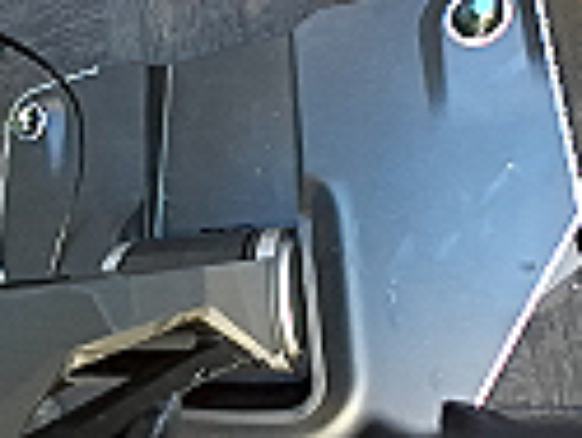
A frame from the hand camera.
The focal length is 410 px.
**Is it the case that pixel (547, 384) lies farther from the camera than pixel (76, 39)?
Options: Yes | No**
No

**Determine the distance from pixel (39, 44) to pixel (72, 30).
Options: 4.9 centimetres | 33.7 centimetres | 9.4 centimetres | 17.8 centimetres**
9.4 centimetres

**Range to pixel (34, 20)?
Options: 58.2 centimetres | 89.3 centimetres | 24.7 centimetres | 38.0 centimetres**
89.3 centimetres

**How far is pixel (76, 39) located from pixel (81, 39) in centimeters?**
1.4 centimetres

